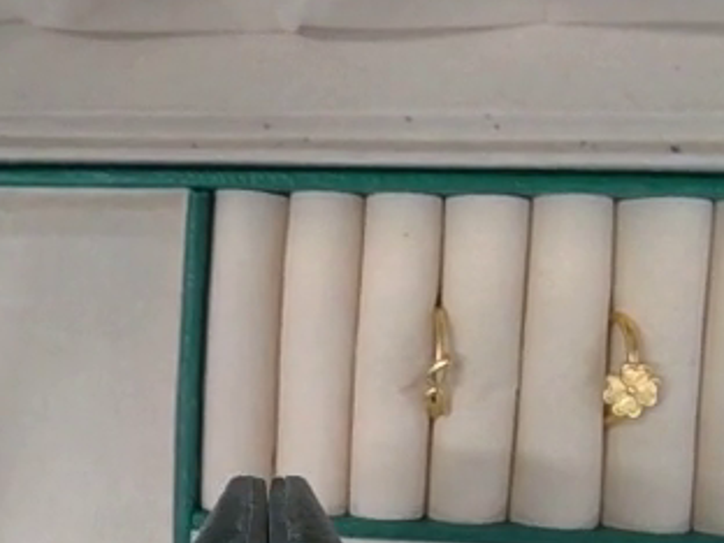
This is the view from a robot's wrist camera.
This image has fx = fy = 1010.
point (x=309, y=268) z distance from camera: 7.7 in
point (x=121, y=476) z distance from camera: 8.1 in
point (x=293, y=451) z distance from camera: 7.6 in
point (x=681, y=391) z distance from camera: 7.5 in
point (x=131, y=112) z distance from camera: 7.6 in
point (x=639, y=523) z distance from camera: 7.4 in
